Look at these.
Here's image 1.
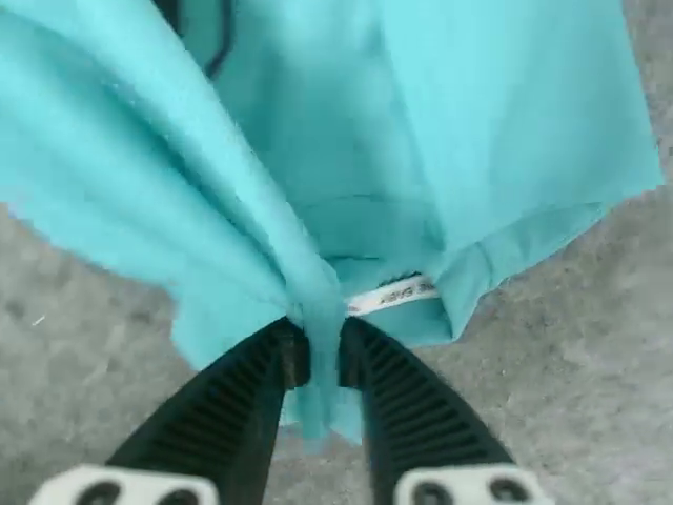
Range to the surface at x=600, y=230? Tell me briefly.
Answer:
Estimated at 168 mm.
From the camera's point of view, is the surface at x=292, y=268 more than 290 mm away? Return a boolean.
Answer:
False
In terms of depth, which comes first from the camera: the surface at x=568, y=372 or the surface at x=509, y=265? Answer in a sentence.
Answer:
It's the surface at x=509, y=265.
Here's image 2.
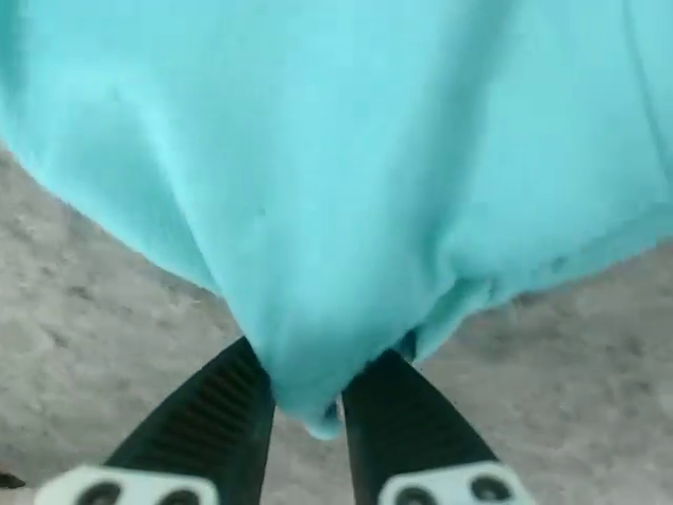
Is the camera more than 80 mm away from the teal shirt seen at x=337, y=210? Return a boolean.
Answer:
True
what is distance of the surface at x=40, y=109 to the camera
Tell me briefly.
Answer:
Maybe 102 mm.
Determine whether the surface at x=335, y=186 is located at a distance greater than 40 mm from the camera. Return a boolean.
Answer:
True
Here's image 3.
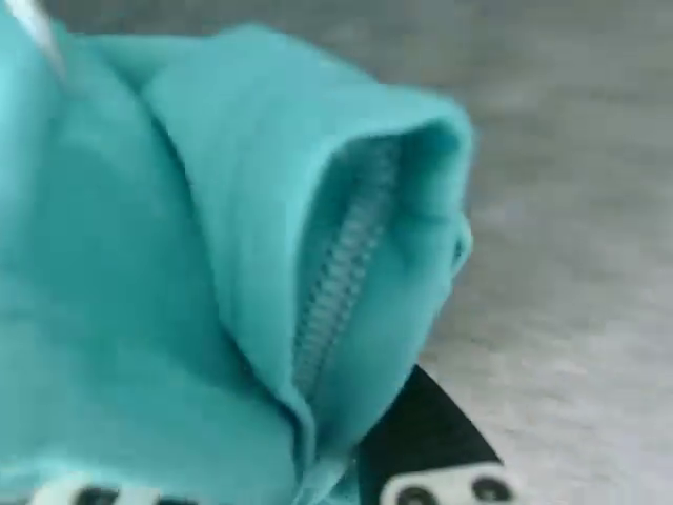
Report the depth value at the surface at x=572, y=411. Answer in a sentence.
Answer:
The surface at x=572, y=411 sits about 185 mm away.
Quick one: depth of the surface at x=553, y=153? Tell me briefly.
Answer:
Close to 126 mm.
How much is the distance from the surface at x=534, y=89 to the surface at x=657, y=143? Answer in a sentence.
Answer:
My estimate is 36 mm.
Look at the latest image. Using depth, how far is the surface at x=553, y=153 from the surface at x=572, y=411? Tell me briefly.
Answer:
About 111 mm, straight-line.
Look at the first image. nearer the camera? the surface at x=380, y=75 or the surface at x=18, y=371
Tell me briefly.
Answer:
Should be the surface at x=380, y=75.
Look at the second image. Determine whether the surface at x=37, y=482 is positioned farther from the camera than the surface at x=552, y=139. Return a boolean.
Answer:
True
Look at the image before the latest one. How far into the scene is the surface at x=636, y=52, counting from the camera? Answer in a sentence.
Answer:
The camera is 84 mm from the surface at x=636, y=52.
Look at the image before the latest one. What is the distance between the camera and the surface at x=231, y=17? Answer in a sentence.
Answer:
Its depth is about 91 mm.
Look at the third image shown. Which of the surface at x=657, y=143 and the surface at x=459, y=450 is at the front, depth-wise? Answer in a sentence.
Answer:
I'd say the surface at x=459, y=450.
